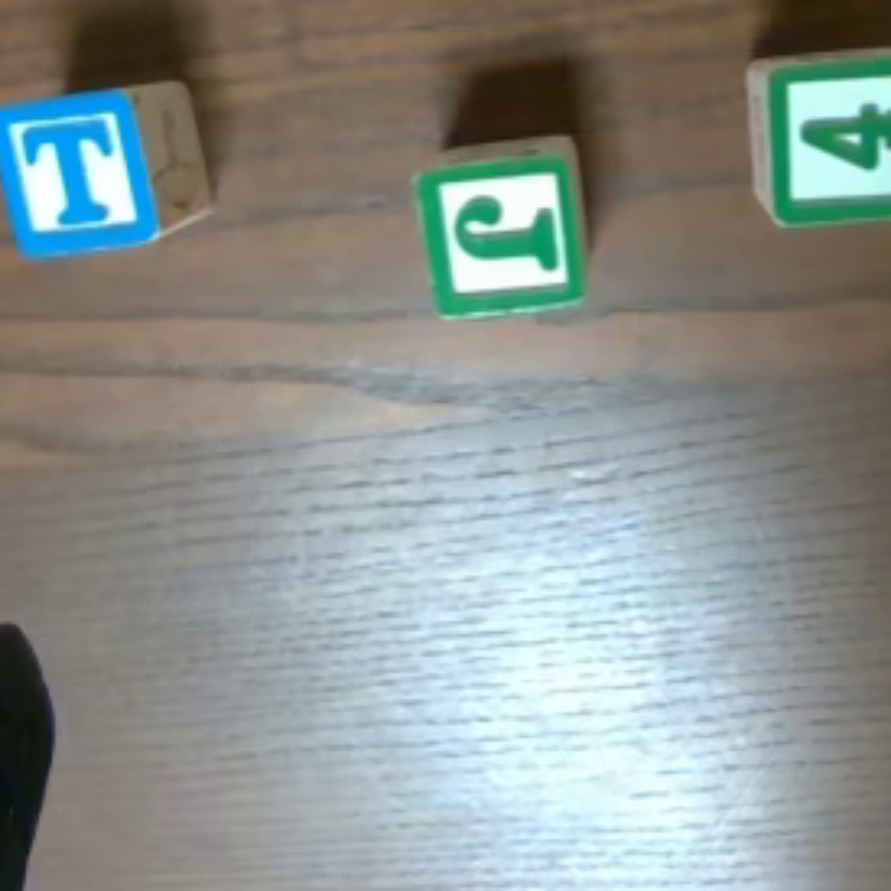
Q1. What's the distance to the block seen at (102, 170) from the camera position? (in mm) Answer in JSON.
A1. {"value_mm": 207}

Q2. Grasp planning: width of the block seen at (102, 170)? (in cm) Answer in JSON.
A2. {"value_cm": 4.0}

